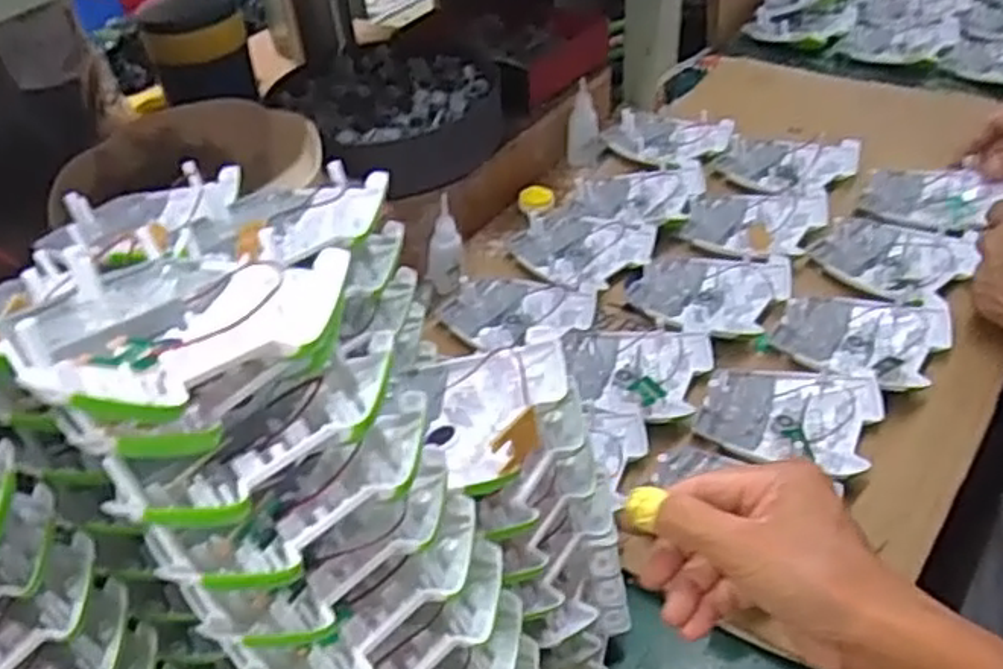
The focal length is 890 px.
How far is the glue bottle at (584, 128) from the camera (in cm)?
86.4
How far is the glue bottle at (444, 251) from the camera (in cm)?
73.3
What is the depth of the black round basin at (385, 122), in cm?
82.7
